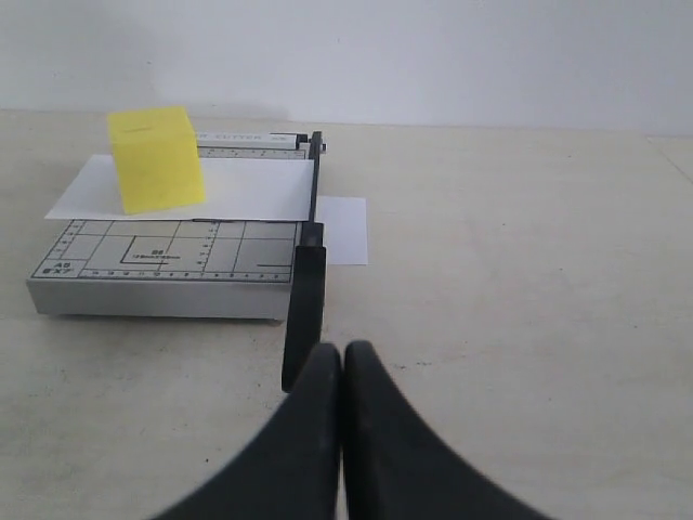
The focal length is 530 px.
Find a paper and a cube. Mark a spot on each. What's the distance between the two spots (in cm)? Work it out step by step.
Paper: at (246, 189), depth ≈ 46.0 cm
Cube: at (153, 141), depth ≈ 39.9 cm
Difference across the image ≈ 6.5 cm
Depth difference = 46.0 − 39.9 = 6.1 cm
Distance = √(difference across the image² + depth difference²) = √(6.5² + 6.1²) = 8.9 cm
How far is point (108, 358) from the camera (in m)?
0.353
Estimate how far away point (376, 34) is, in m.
0.610
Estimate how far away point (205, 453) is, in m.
0.299
